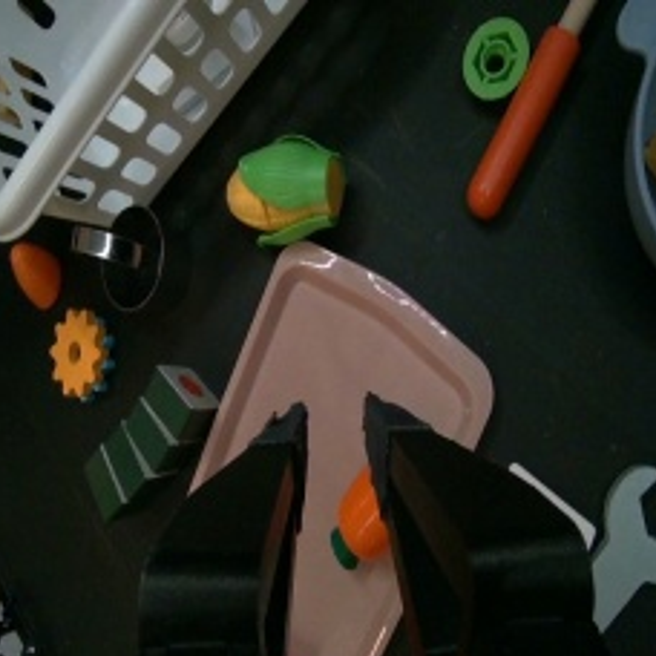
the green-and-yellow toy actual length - 8cm
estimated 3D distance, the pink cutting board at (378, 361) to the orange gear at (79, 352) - 27cm
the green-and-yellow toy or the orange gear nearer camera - the green-and-yellow toy
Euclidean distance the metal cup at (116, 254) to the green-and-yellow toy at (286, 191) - 12cm
